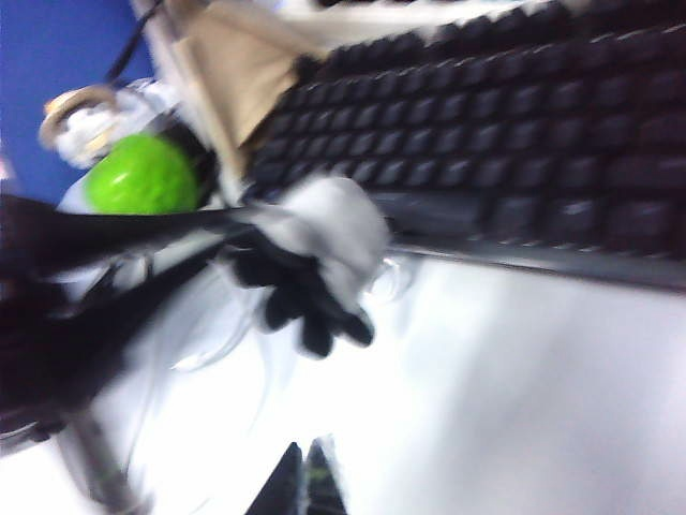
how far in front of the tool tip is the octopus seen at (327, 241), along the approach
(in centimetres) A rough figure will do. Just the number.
10

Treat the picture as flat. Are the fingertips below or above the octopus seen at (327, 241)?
below

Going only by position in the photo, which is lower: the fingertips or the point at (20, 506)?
the point at (20, 506)

